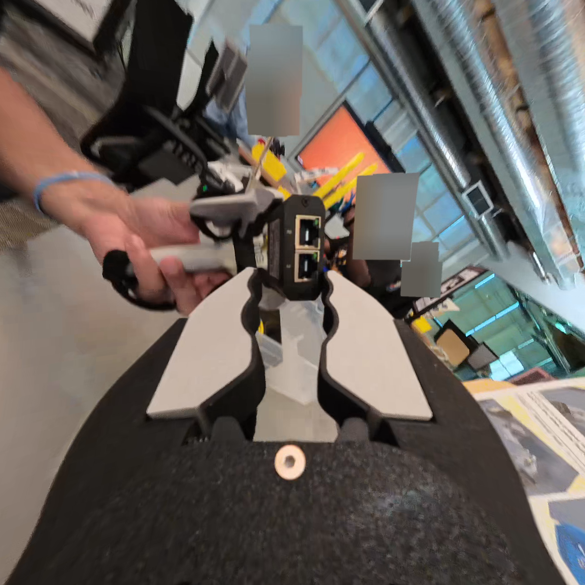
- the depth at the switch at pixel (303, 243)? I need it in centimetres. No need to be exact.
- 13 centimetres
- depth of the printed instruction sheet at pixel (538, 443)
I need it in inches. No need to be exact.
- 13 inches
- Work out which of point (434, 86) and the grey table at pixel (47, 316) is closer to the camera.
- The grey table at pixel (47, 316)
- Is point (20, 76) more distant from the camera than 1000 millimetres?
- Yes
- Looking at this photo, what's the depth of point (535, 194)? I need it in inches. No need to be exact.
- 126 inches
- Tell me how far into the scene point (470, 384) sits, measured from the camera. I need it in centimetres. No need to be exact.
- 43 centimetres
